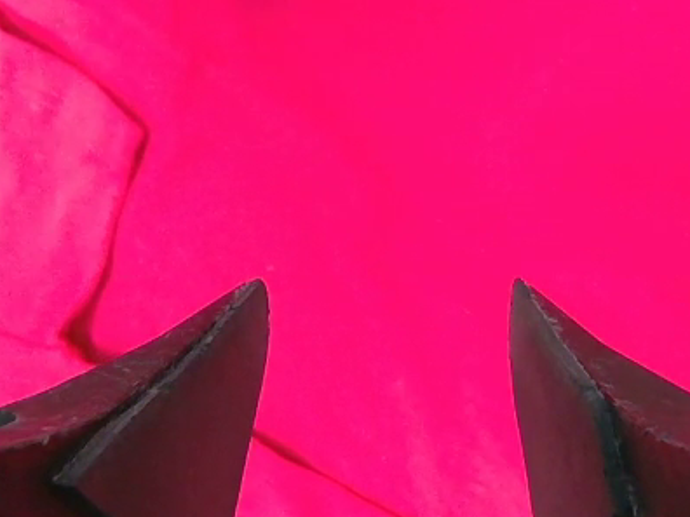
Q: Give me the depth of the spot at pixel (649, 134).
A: About 21.2 cm from the camera.
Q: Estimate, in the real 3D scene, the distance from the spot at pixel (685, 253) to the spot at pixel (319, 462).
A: 16.5 cm or so.
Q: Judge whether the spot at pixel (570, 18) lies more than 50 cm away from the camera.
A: No
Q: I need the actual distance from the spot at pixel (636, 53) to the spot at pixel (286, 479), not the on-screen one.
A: That's roughly 21.5 cm.
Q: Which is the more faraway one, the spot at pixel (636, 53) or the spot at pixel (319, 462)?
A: The more distant is the spot at pixel (319, 462).
